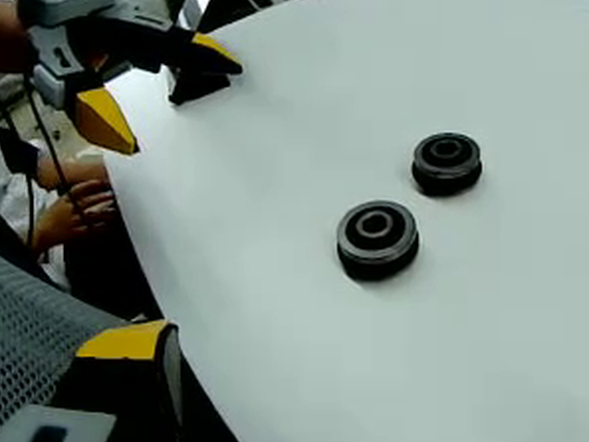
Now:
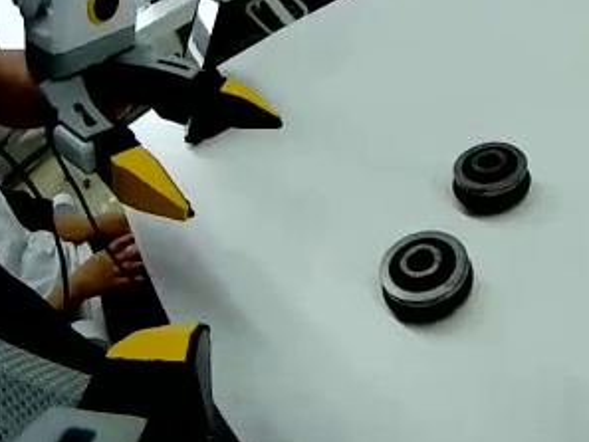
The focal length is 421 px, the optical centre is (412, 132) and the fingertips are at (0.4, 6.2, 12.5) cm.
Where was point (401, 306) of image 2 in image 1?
[352, 261]
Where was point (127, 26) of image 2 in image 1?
out of view
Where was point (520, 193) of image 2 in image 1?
[472, 179]
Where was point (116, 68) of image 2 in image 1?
[97, 20]
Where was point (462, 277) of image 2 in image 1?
[409, 242]
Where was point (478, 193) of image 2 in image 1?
[434, 175]
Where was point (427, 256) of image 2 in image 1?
[380, 221]
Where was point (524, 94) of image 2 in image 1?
[489, 95]
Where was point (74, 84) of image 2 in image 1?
[57, 31]
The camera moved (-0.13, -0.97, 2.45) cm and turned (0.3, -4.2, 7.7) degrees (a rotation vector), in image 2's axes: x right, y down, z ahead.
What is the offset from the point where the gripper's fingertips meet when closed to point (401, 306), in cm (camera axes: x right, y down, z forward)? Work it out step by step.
Same point in image 1: (352, 261)
Lens distortion: too large to triangulate
Depth by eye ≈ 17.4 cm
Right of the camera ≈ -0.5 cm
Down from the camera ≈ 7.6 cm
Offset = (right, down, depth) - fingertips = (-0.5, 7.6, 17.4) - (0.4, 6.2, 12.5) = (-0.9, 1.4, 4.9) cm
Between the fingers? no
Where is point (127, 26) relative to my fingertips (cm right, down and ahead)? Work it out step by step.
Same point in image 1: out of view, so can't triangulate
Depth by eye ≈ 22.3 cm
Right of the camera ≈ -18.6 cm
Down from the camera ≈ -6.9 cm
Offset = (right, down, depth) - fingertips = (-18.6, -6.9, 22.3) - (0.4, 6.2, 12.5) = (-19.0, -13.1, 9.8) cm
Between the fingers? no
